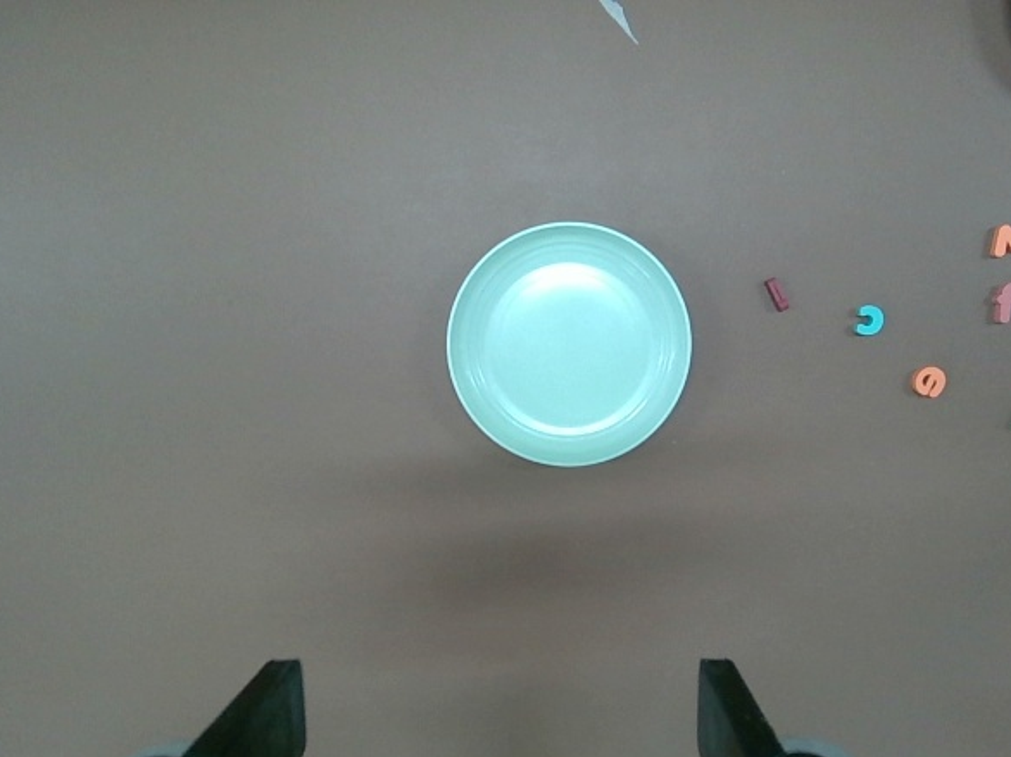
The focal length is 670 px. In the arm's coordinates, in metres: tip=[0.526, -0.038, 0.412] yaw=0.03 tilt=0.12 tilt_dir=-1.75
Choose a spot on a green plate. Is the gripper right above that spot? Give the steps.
Green plate: at (568, 323)
Spot straight below the gripper: (544, 398)
Gap right in the image ≈ 0.022 m
Gap up in the image ≈ 0.062 m
Image right, in the arm's axes = (cos(yaw), sin(yaw)) = (cos(0.03), sin(0.03)) = (1.000, 0.030)
Image up, in the arm's axes = (-sin(yaw), cos(yaw)) = (-0.030, 1.000)
Move = gap right × image right + gap up × image up = 0.022 × (1.000, 0.030) + 0.062 × (-0.030, 1.000) = (0.020, 0.063) m
New position = tip + move = (0.526, -0.038) + (0.020, 0.063) = (0.546, 0.025) m
Distance to move = √(0.020² + 0.063²) = 0.066 m
Lined up (within 0.02 m)? 0.066 ≥ 0.02, so no
